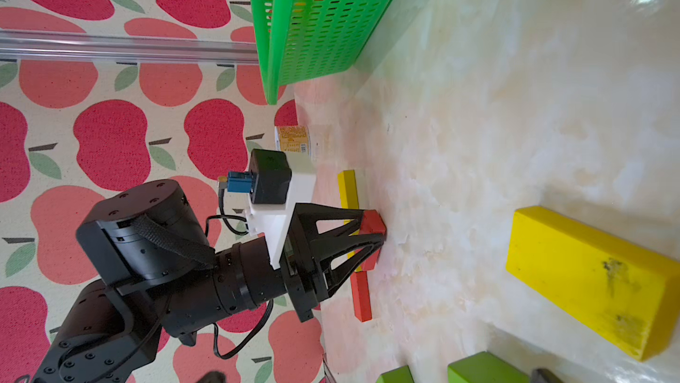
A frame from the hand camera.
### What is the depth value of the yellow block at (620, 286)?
The camera is 107 millimeters from the yellow block at (620, 286).

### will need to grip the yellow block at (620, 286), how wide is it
roughly 32 millimeters

